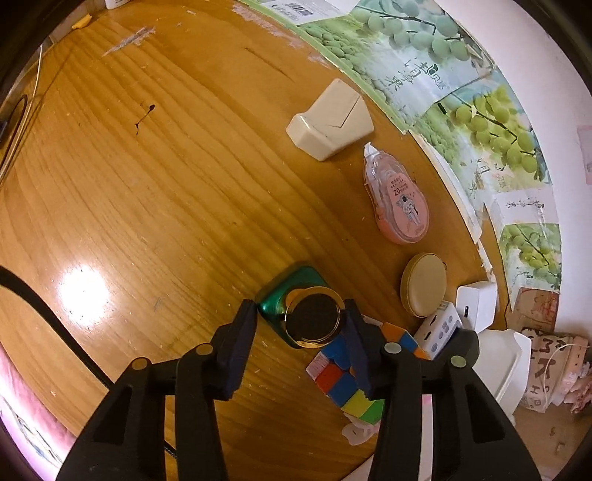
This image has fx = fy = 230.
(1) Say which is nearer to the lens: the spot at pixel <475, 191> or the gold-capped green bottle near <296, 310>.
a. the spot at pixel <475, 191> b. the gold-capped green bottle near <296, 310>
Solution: b
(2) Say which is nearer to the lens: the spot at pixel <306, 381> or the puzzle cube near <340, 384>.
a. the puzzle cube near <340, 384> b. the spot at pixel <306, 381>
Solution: a
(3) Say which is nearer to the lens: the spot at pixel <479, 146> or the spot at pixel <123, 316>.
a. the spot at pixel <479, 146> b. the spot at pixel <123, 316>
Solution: b
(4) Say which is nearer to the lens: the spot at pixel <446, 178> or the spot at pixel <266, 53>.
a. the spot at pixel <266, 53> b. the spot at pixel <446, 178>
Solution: a
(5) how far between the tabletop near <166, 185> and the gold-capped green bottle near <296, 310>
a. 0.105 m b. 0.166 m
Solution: a
